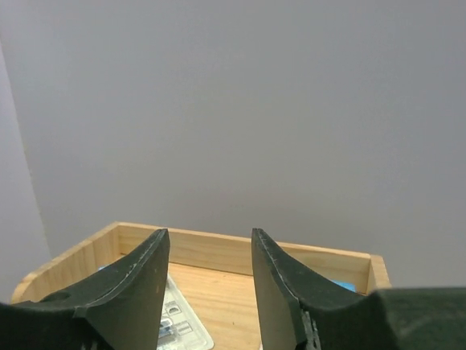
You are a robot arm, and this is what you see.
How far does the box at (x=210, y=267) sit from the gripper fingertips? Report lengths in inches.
About 13.0 inches

